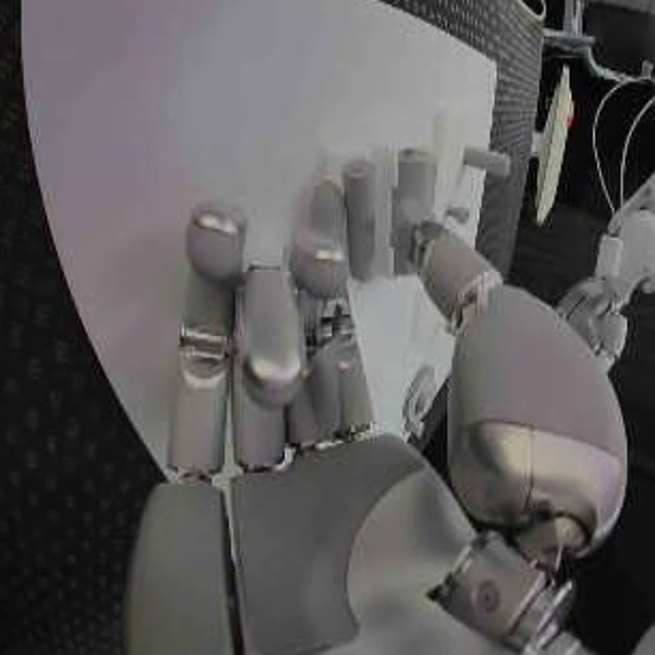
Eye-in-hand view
Query: How much extra depth does the spot at (407,384) have over the spot at (281,82) in centimeters?
Result: 21.4
Query: Distance from camera to the spot at (253,146): does it exceed 15cm? (Y/N)
Result: N
Query: which of the spot at (394,95) and the spot at (202,50) does the camera see from farther away
Result: spot at (394,95)
